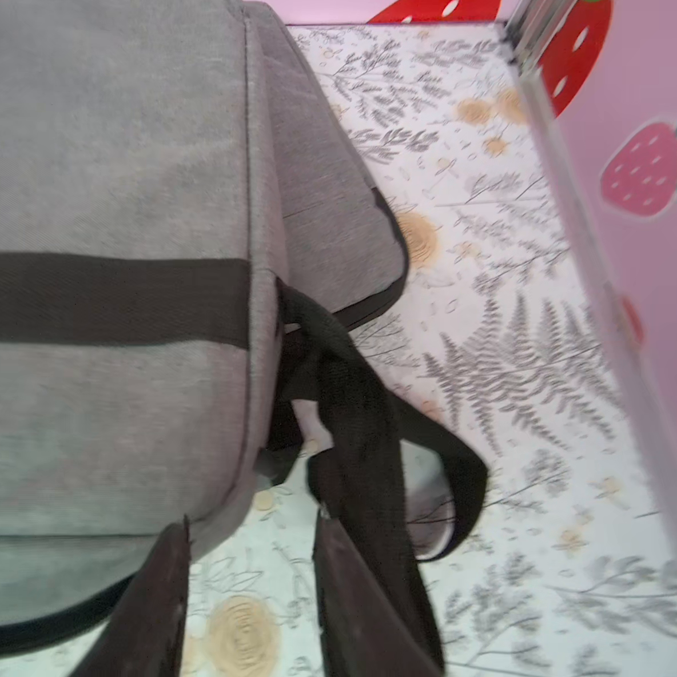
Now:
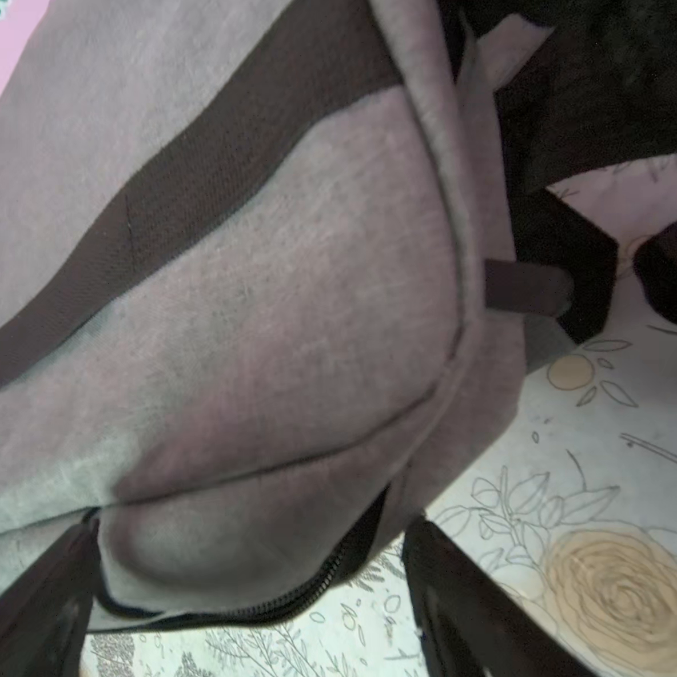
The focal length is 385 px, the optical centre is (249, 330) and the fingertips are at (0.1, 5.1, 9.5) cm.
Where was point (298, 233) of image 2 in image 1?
[168, 391]
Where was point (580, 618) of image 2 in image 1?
[219, 651]
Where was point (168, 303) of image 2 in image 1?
[47, 382]
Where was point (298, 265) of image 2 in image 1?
[161, 411]
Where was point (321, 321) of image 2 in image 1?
[167, 455]
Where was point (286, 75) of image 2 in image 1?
[198, 298]
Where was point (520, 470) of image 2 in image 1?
[220, 553]
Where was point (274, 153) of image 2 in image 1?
[172, 334]
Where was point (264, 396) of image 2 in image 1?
[111, 488]
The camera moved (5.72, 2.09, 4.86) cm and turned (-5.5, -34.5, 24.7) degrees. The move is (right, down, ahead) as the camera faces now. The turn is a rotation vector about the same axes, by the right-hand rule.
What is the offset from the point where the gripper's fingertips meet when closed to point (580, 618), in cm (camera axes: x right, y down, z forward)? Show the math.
Same point in image 1: (219, 651)
Lens distortion: small, but non-square pixels can throw off triangulation
Depth ≈ 12.3 cm
Right of the camera ≈ 10.6 cm
Down from the camera ≈ 8.6 cm
From the fingertips = (right, down, depth) - fingertips = (10.6, 8.6, 12.3) - (0.1, 5.1, 9.5) = (10.5, 3.5, 2.8) cm
Between the fingers? no
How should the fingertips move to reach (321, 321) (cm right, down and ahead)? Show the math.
Same point in image 1: (167, 455)
Lens distortion: small
Corrected for the turn = (167, 455) rotated by (5.5, 34.5, -24.7) degrees = (459, 397)
Parallax in x = 459 - 321 = 138 px
Pixels from centre = 459 - 249 = 210 px
Depth = (focal length * move right - pixels from centre * move ahead) / parallax = (385 * 5.72 - 210 * 4.86) / 138 = (2202.2 - 1020.6) / 138 = 1181.6 / 138 = 8.6 cm
Right of the camera = (x - centre x) * depth / focal length = (321 - 249) * 8.6 / 385 = 1.6 cm
Down from the camera = (y - centre y) * depth / focal length = (321 - 330) * 8.6 / 385 = -0.2 cm
From the fingertips = (right, down, depth) - fingertips = (1.6, -0.2, 8.6) - (0.1, 5.1, 9.5) = (1.5, -5.3, -0.9) cm
Between the fingers? no
